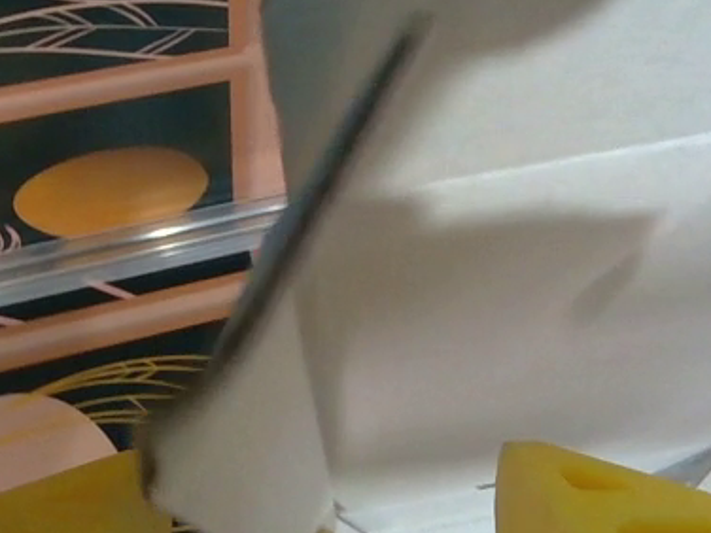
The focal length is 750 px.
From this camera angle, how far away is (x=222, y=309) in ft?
2.55

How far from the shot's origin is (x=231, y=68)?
0.57 meters

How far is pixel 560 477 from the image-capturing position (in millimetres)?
81

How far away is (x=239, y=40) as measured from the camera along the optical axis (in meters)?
0.54

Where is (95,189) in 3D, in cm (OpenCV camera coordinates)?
(-24.0, -7.1, 67.3)

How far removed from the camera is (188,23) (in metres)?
0.51

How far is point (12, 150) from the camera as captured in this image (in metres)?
0.58

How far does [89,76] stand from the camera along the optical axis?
1.725ft

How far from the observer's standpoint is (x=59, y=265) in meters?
0.75

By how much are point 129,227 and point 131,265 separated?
4.0cm

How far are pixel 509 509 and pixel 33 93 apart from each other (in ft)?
1.72

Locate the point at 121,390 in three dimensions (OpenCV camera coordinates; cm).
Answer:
(-23.0, 12.1, 73.3)

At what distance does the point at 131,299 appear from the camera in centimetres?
76.6

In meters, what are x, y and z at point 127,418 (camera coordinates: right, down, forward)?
(-0.222, 0.147, 0.725)
